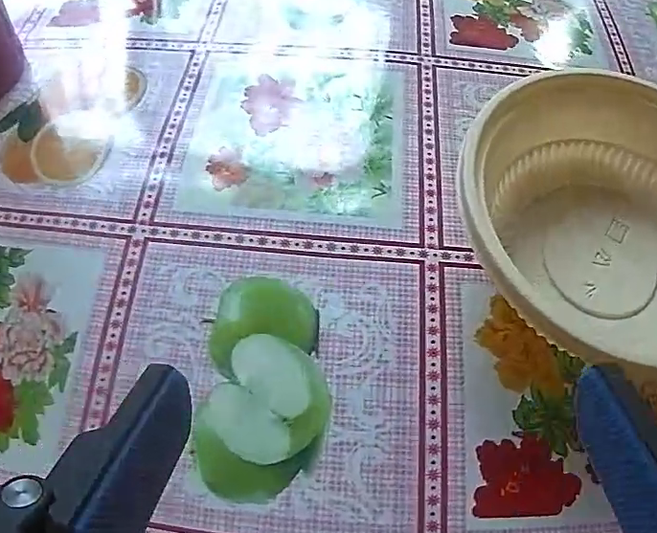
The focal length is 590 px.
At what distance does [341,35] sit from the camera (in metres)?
0.308

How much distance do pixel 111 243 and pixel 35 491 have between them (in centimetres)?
17.8

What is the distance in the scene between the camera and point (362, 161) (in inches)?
10.39

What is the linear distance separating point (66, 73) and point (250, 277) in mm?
170

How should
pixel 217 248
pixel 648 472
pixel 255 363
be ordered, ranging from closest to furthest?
pixel 648 472 < pixel 255 363 < pixel 217 248

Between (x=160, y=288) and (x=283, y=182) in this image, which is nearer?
(x=160, y=288)

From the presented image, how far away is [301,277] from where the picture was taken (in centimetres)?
23.5

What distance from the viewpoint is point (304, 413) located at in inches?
8.14

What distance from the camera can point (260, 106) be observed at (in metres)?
0.281

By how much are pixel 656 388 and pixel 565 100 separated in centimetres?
13.1

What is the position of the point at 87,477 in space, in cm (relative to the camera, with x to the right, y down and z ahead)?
(-3.7, 3.2, 8.0)

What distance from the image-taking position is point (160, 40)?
1.005 feet

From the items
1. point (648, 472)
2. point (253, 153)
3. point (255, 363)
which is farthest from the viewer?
point (253, 153)

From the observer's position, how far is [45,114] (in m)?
0.277

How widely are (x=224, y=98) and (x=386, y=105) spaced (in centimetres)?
8.1

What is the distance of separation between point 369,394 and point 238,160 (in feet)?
0.397

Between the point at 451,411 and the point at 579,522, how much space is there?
6.4 cm

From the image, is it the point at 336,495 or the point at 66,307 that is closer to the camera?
the point at 336,495

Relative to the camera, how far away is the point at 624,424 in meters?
0.089

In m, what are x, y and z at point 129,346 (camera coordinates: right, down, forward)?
(-0.077, 0.032, 0.218)

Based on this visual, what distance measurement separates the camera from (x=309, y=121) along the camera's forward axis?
276mm

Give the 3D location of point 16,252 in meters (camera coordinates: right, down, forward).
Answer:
(-0.139, -0.004, 0.237)

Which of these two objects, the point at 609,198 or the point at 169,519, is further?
the point at 609,198
